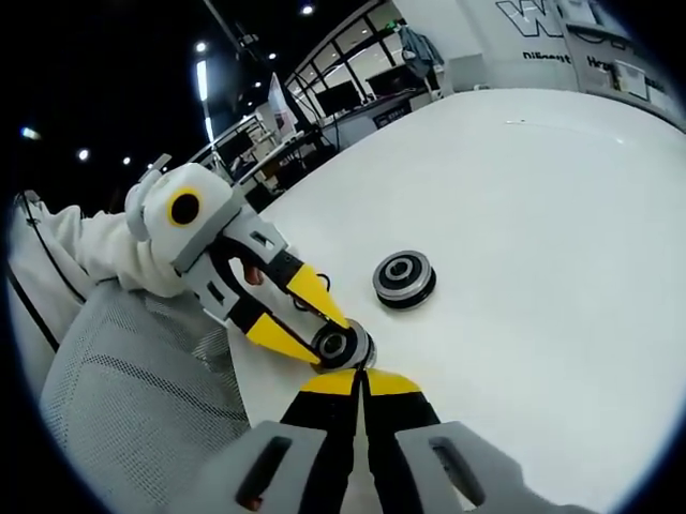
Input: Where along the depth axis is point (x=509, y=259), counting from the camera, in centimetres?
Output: 13.3
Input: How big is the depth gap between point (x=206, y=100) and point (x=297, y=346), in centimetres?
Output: 221.1
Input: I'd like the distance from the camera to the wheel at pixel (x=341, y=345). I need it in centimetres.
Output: 13.0
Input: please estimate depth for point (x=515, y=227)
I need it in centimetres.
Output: 14.8
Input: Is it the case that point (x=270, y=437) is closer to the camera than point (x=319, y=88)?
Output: Yes
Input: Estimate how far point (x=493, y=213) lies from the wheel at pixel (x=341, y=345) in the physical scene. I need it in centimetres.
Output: 16.5
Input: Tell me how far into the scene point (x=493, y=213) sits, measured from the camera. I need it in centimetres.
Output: 17.0
